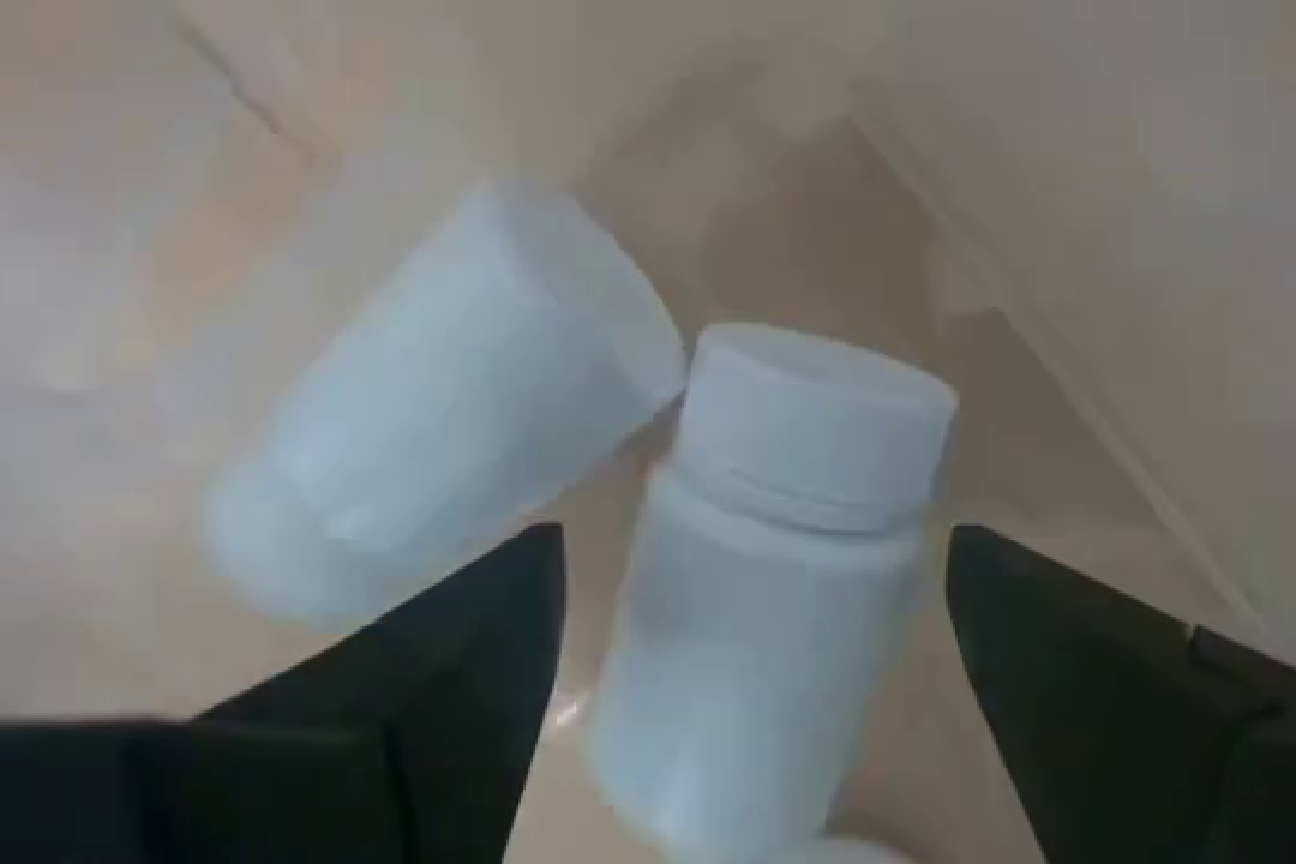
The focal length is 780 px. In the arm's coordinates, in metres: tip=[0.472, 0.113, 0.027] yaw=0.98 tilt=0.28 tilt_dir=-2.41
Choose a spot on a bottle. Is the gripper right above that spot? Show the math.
Bottle: at (764, 601)
Going straight down, the gripper lands at: (768, 557)
Error right in the image: about 0.001 m
Error up in the image: about -0.003 m
Image right, in the arm's axes = (cos(yaw), sin(yaw)) = (cos(0.98), sin(0.98)) = (0.557, 0.830)
Image up, in the arm's axes = (-sin(yaw), cos(yaw)) = (-0.830, 0.557)
Move = error right * image right + error up * image up = 0.001 * (0.557, 0.830) + (-0.003) * (-0.830, 0.557) = (0.003, -0.001) m
Target = tip + move = (0.472, 0.113) + (0.003, -0.001) = (0.475, 0.112) m
Length of the move = sqrt(0.003^2 + (-0.001)^2) = 0.003 m
Lined up (within 0.02 m)? 0.003 < 0.02, so yes
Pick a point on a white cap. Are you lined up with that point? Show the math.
White cap: at (817, 421)
Going straight down, the gripper lands at: (768, 557)
Error right in the image: about 0.006 m
Error up in the image: about 0.022 m
Image right, in the arm's axes = (cos(yaw), sin(yaw)) = (cos(0.98), sin(0.98)) = (0.557, 0.830)
Image up, in the arm's axes = (-sin(yaw), cos(yaw)) = (-0.830, 0.557)
Move = error right * image right + error up * image up = 0.006 * (0.557, 0.830) + 0.022 * (-0.830, 0.557) = (-0.015, 0.017) m
Target = tip + move = (0.472, 0.113) + (-0.015, 0.017) = (0.457, 0.130) m
Length of the move = sqrt((-0.015)^2 + 0.017^2) = 0.023 m
Lined up (within 0.02 m)? 0.023 >= 0.02, so no
